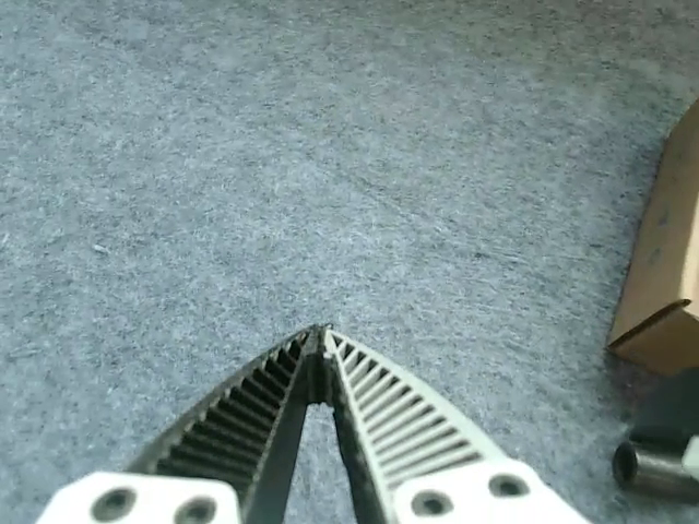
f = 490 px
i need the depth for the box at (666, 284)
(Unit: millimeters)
About 189mm
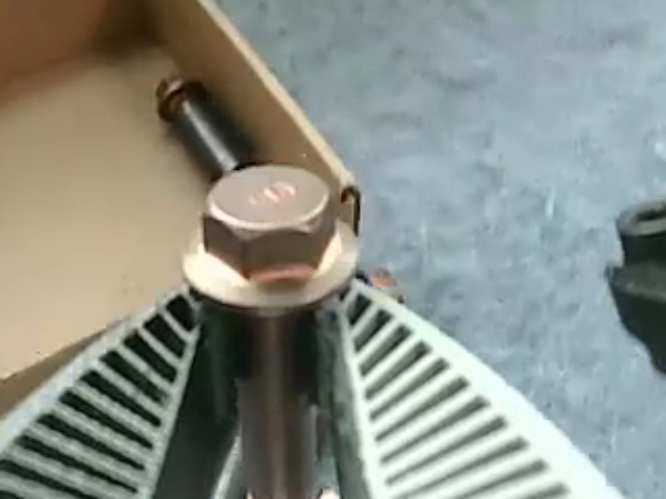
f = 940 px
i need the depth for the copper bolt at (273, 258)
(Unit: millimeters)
About 113mm
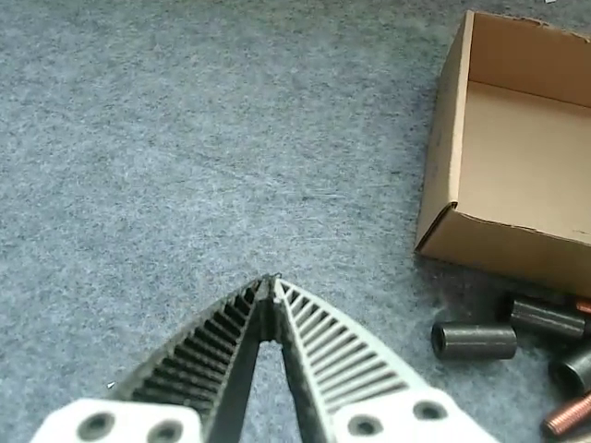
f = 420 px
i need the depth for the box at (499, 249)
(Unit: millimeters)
About 202mm
